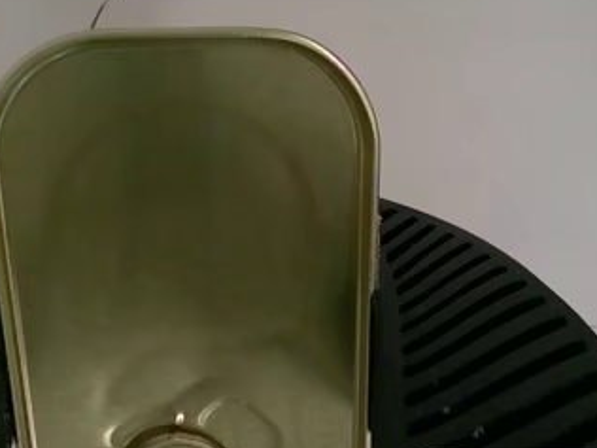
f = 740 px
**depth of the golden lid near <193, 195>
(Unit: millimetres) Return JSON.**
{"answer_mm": 105}

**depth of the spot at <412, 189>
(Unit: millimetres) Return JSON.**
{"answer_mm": 267}

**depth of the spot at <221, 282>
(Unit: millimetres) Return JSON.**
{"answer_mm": 109}

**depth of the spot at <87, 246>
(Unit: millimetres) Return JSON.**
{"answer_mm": 105}

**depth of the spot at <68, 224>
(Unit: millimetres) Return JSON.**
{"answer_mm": 104}

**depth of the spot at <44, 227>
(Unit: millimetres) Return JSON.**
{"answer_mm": 103}

